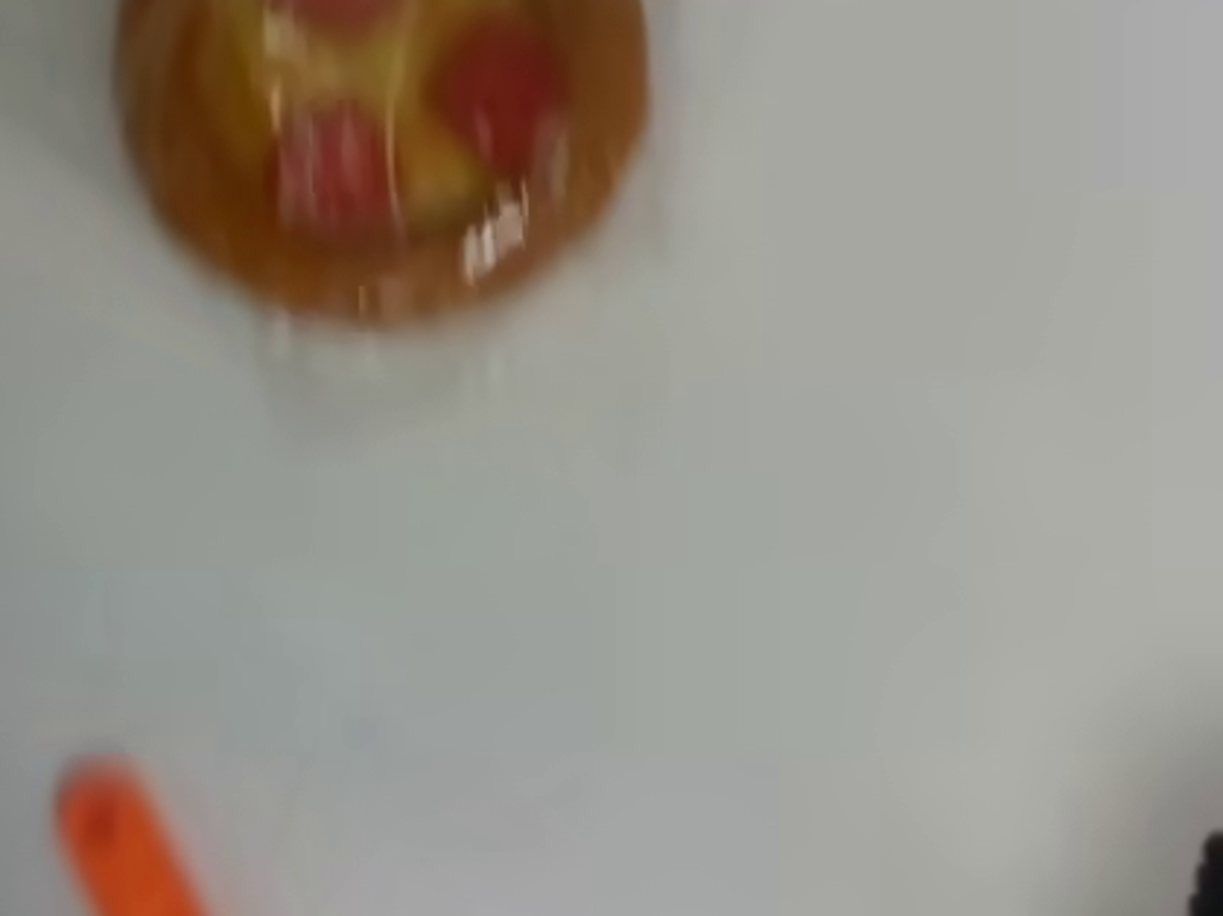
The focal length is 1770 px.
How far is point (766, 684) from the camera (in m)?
0.28
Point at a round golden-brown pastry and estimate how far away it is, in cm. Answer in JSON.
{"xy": [383, 51], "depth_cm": 24.4}
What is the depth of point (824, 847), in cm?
28.9
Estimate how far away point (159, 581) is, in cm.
27.6
